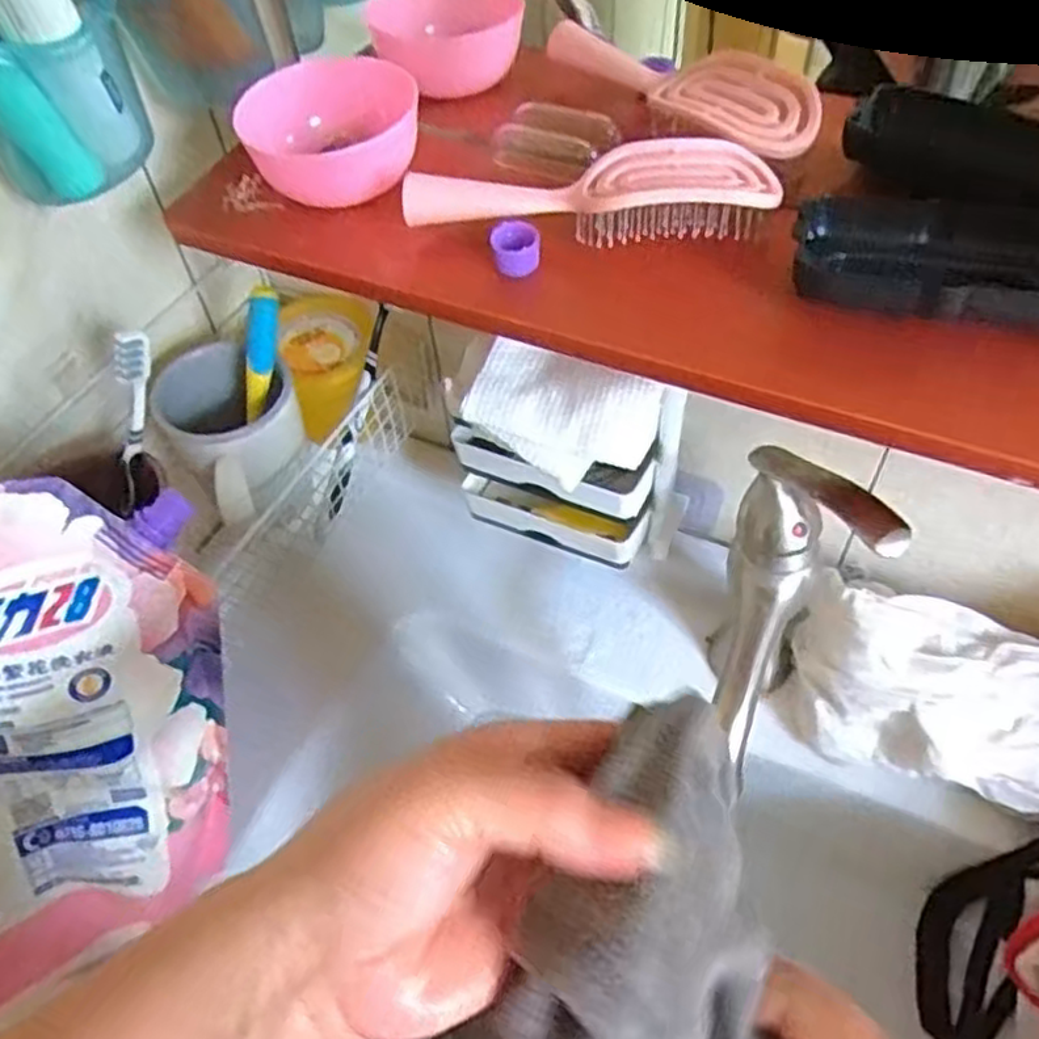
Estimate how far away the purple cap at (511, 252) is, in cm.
37.4
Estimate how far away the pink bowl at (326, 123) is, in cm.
41.9
